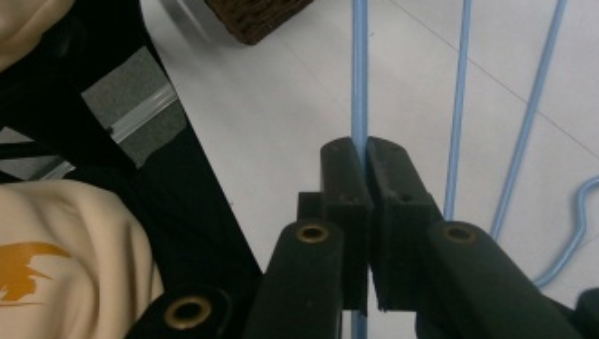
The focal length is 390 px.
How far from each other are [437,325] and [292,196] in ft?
0.688

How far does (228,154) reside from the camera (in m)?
0.314

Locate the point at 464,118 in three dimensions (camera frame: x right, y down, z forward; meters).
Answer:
(0.108, -0.033, 0.250)

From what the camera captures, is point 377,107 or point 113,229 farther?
point 113,229

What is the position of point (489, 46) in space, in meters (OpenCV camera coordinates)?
(0.134, -0.087, 0.265)

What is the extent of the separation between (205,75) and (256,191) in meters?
0.139

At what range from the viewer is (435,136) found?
0.830 feet

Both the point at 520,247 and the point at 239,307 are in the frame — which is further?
the point at 520,247

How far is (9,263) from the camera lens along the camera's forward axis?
0.312 metres

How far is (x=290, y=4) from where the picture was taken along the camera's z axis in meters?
0.344

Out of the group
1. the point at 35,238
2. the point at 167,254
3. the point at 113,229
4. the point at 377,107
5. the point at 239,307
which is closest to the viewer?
the point at 239,307

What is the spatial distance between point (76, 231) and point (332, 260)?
0.355 metres

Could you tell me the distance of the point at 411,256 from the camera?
77mm

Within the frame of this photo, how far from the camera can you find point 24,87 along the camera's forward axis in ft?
1.348

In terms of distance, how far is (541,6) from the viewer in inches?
10.31

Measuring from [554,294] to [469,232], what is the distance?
0.536ft

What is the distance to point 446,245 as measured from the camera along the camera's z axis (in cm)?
6.8
